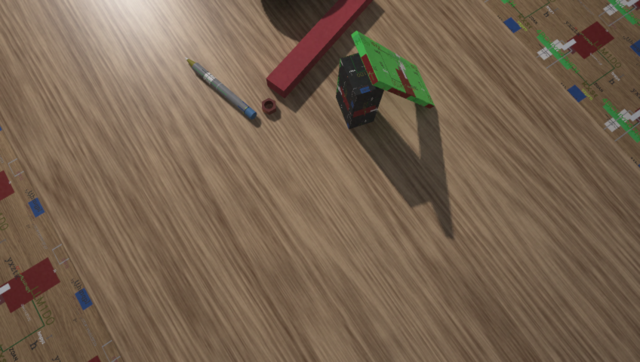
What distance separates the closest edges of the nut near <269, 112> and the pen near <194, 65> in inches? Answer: 0.3 inches
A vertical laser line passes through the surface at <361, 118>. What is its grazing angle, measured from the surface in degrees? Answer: 0°
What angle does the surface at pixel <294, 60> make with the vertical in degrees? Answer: 90°
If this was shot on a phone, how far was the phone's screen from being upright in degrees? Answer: 74°
